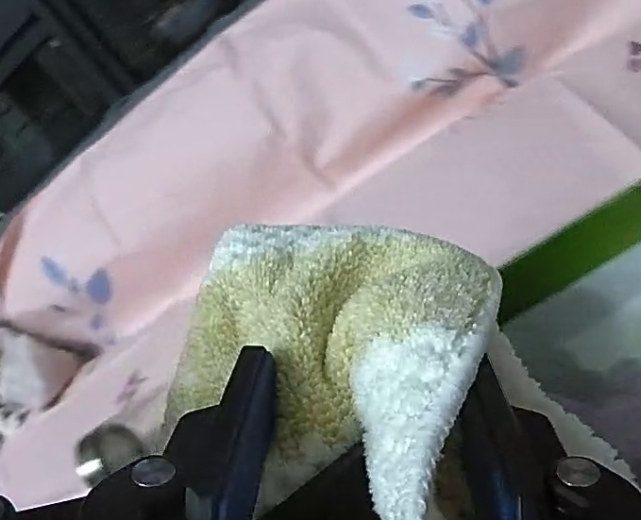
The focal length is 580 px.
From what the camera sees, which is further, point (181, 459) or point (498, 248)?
point (498, 248)

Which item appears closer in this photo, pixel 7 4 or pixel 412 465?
pixel 412 465

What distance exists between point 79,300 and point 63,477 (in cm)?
25.6

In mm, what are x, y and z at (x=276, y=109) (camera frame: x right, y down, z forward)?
(-48, -159, 601)

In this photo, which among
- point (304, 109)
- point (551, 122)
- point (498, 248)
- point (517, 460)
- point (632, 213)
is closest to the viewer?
point (517, 460)

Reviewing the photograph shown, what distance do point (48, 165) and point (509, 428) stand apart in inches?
58.00

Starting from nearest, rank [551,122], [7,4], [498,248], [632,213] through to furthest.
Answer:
[632,213] < [498,248] < [551,122] < [7,4]

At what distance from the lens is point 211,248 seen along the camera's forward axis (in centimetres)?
67.1

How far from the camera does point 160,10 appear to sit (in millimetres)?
1208

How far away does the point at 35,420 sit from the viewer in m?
0.69

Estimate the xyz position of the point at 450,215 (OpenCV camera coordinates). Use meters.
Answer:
(0.101, -0.034, 0.443)

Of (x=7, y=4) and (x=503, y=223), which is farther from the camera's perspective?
(x=7, y=4)

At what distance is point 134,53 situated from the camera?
1.25 metres

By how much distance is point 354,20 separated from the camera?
0.56 meters

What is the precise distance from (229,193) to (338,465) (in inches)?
21.73

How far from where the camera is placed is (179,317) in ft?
2.13

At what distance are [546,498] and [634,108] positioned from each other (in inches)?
15.84

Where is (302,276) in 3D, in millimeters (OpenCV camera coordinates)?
(-4, 4, 134)

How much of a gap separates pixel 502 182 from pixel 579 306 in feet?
0.55

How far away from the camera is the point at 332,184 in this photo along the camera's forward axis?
622mm

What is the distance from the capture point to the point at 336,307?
0.414 ft

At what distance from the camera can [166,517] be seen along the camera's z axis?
77mm

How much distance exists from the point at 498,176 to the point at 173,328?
388mm
